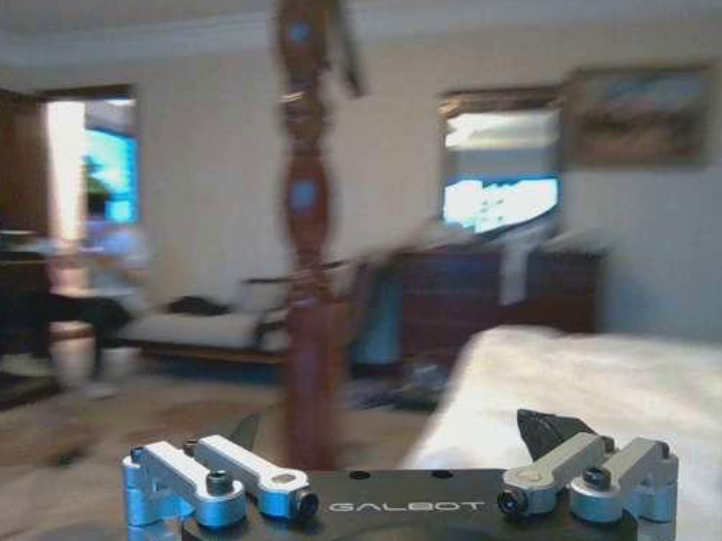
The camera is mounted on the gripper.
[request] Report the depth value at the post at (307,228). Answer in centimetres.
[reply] About 77.5cm from the camera.
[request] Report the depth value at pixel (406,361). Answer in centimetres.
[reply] About 336.0cm from the camera.
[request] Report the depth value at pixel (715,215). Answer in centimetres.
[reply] About 333.5cm from the camera.
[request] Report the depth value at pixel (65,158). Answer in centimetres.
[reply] About 470.0cm from the camera.
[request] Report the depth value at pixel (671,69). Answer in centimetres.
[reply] About 336.7cm from the camera.
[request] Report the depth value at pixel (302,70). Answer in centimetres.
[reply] About 76.7cm from the camera.
